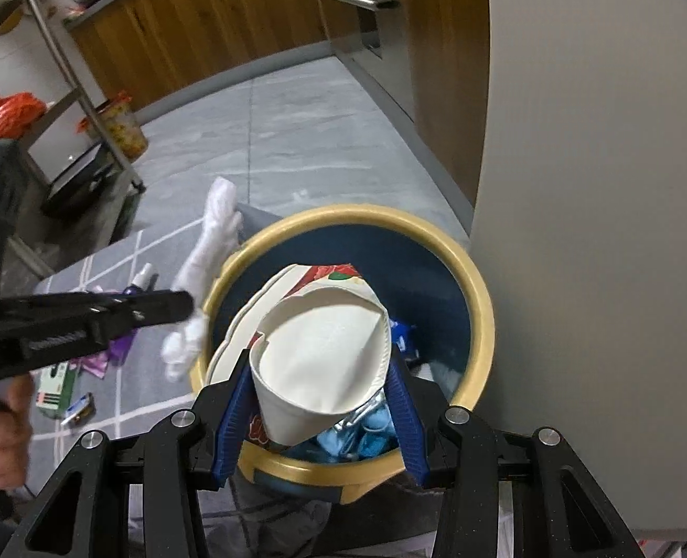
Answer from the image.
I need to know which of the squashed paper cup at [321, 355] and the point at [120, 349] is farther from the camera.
The point at [120, 349].

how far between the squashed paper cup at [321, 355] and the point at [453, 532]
0.071 m.

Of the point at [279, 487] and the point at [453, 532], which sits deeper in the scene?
The point at [279, 487].

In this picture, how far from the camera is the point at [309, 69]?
1.305 m.

